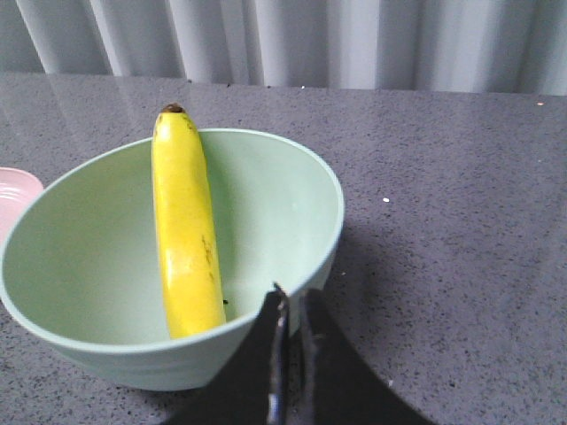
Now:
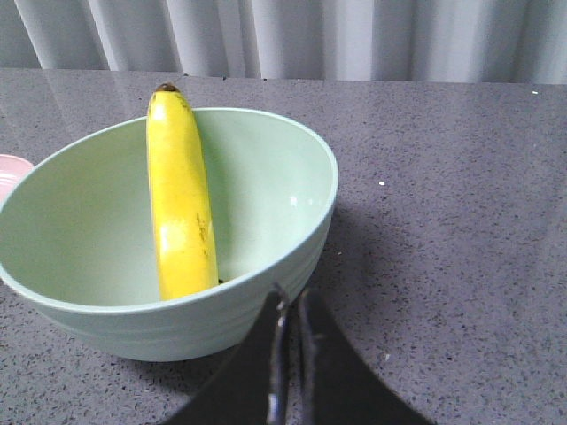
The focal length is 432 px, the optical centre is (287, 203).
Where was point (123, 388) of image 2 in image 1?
[129, 413]
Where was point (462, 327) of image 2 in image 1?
[465, 352]
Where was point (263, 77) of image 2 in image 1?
[267, 84]
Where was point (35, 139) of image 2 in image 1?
[40, 148]
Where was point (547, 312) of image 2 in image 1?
[550, 337]
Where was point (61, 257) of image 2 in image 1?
[68, 281]
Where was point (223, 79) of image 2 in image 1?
[227, 86]
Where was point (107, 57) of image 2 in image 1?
[110, 60]
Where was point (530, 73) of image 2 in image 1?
[535, 83]
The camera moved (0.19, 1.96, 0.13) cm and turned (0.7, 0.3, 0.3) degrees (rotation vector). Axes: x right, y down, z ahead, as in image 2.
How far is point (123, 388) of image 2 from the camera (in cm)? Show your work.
Match in image 1: (129, 413)
Lens distortion: small
With the camera's turn undone = (129, 413) rotated by (-0.7, -0.3, -0.3) degrees = (127, 421)
Disparity in y = 421 - 388 = 33 px
Pixels from centre = 421 - 203 = 218 px
Depth = (focal length * move down - pixels from centre * move ahead) / disparity = (432 * 1.96 - 218 * 0.13) / 33 = (846.72 - 28.34) / 33 = 818.38 / 33 = 24.8 cm
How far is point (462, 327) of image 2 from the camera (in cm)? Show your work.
Match in image 1: (465, 352)
Lens distortion: small
With the camera's turn undone = (465, 352) rotated by (-0.7, -0.3, -0.3) degrees = (464, 357)
Disparity in y = 357 - 327 = 30 px
Pixels from centre = 357 - 203 = 154 px
Depth = (focal length * move down - pixels from centre * move ahead) / disparity = (432 * 1.96 - 154 * 0.13) / 30 = (846.72 - 20.02) / 30 = 826.7 / 30 = 27.6 cm
